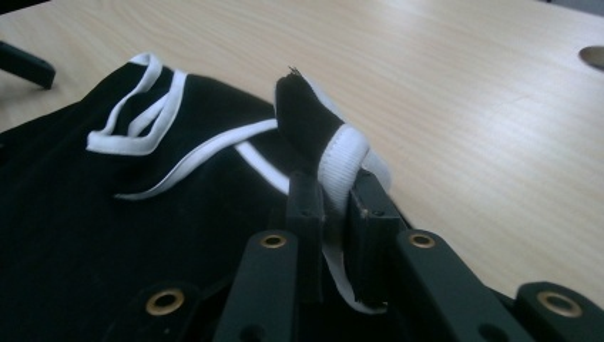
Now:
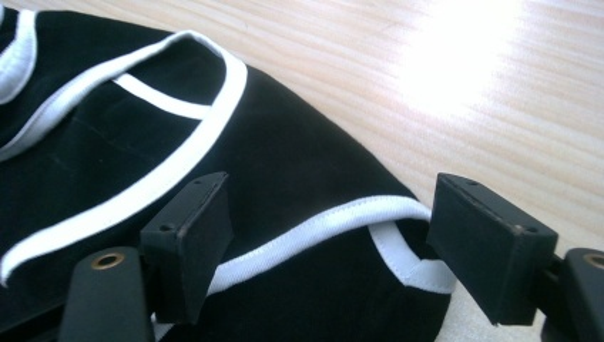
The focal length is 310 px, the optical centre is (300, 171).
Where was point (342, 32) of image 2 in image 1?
[479, 93]
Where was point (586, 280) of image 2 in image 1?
on the gripper
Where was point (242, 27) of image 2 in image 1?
[394, 77]
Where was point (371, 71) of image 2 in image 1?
[506, 129]
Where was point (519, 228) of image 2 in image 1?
on the gripper
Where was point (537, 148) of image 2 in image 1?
out of view
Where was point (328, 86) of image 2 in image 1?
[470, 134]
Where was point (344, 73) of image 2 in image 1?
[483, 126]
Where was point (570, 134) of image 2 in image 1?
out of view
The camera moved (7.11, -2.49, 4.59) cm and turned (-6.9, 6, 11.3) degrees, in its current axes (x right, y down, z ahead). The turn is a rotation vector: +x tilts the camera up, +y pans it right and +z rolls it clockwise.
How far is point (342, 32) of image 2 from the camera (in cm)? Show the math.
In image 1: (479, 93)
Lens distortion: small
Without the rotation = (479, 93) rotated by (6.9, -6, -11.3) degrees = (423, 26)
Parallax in x = 423 - 342 = 81 px
Pixels from centre = 423 - 300 = 123 px
Depth = (focal length · move right - pixels from centre · move ahead) / parallax = (310 · 7.11 - 123 · 4.59) / 81 = (2204.1 - 564.57) / 81 = 1639.53 / 81 = 20.2 cm
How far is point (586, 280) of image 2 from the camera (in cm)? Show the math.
In image 1: it moves with the camera, so can't triangulate
Depth by eye ≈ 5.6 cm
